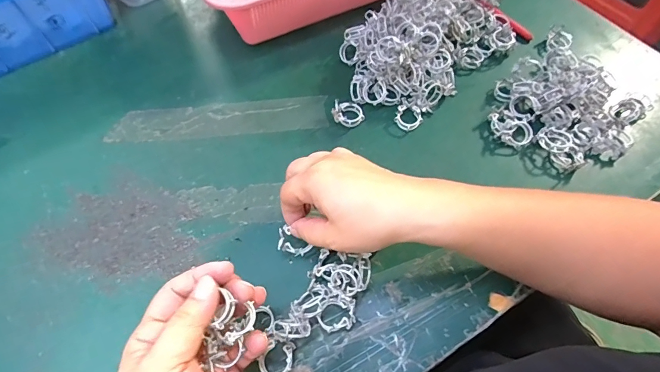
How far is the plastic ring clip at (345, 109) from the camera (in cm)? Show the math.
Opposite edges: (331, 113), (363, 113)
True size ≈ 3.3 cm
Apparent size = 363 − 331 = 32 px
Focal length ≈ 380 px
Depth = focal length × true size ÷ apparent size = 380 × 3.3 ÷ 32 = 39.2 cm
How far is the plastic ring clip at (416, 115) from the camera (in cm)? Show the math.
Opposite edges: (393, 119), (423, 119)
True size ≈ 3.1 cm
Apparent size = 423 − 393 = 30 px
Depth = focal length × true size ÷ apparent size = 380 × 3.1 ÷ 30 = 39.3 cm
